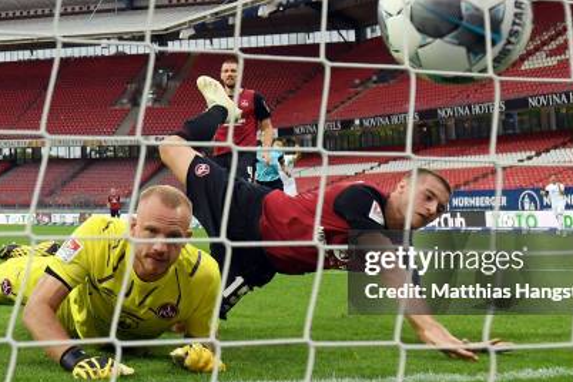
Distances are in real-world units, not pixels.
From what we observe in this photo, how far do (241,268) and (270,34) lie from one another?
27893mm

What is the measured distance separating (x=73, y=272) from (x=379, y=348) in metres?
1.65

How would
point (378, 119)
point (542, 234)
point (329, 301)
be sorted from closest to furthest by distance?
1. point (329, 301)
2. point (542, 234)
3. point (378, 119)

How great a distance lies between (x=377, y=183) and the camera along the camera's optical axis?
726 inches

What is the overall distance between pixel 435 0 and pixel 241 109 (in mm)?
2847

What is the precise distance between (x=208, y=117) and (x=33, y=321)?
1786mm

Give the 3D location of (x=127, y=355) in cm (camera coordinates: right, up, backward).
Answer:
(-78, -81, -408)

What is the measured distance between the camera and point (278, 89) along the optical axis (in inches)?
1203

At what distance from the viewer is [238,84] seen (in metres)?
4.28

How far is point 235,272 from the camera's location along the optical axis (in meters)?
4.65

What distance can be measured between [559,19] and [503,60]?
20.1 meters

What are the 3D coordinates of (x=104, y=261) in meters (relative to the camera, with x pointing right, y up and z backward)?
(-0.78, -0.30, -3.54)

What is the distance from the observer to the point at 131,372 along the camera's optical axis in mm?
3422

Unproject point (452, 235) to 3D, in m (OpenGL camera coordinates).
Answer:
(1.41, -0.38, -7.07)

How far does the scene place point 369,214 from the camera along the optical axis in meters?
3.87

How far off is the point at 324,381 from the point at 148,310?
83cm

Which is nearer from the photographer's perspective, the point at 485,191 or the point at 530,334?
the point at 530,334

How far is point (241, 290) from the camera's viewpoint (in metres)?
4.72

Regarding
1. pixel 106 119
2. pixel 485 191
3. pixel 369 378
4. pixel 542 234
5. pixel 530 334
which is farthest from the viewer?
pixel 106 119

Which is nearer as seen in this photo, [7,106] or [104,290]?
[104,290]

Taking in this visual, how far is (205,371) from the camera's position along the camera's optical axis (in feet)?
11.9

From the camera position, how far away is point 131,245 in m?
2.84

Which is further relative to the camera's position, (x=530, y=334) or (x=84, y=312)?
(x=530, y=334)
